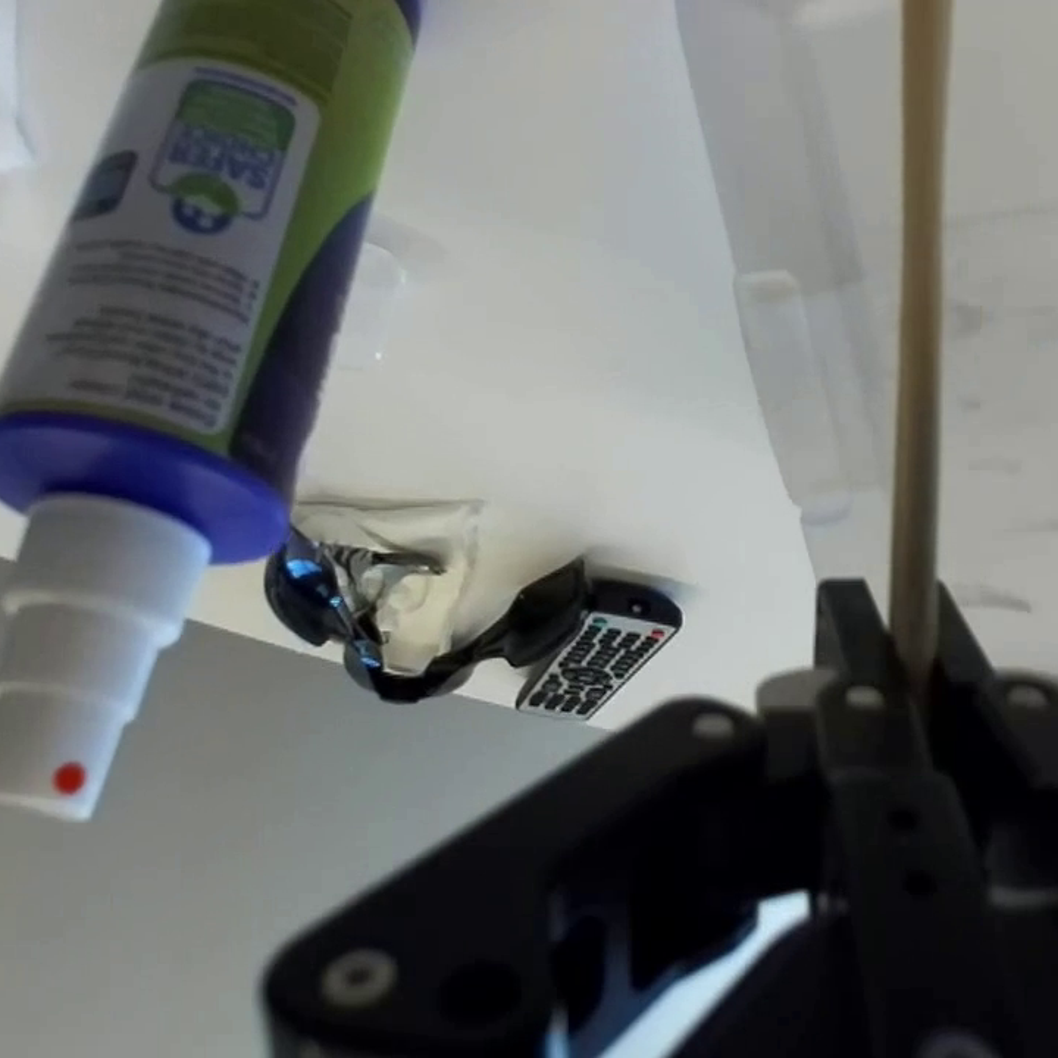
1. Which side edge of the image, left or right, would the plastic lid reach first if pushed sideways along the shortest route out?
Left.
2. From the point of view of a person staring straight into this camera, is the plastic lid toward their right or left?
Right.
